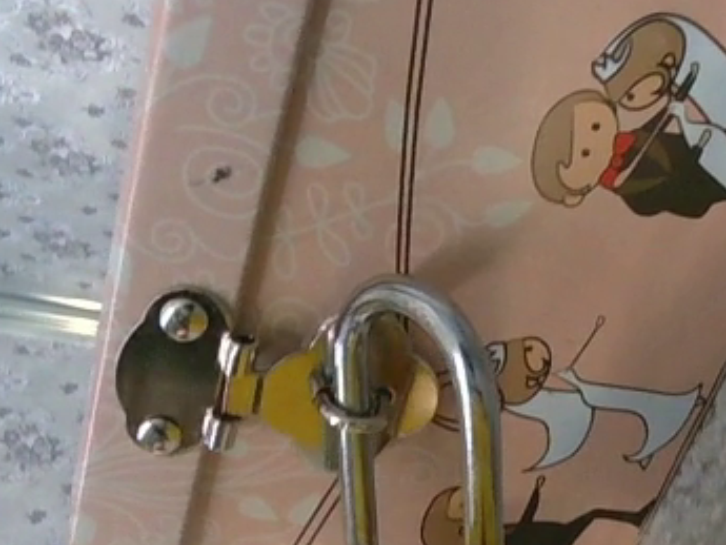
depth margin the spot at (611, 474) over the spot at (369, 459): 2.1 cm.
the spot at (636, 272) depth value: 10.5 cm.
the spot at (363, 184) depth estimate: 9.6 cm.
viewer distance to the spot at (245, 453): 10.5 cm.
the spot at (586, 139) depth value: 9.8 cm.
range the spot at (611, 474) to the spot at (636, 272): 3.4 cm.
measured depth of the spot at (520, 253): 10.0 cm.
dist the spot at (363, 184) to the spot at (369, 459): 3.3 cm.
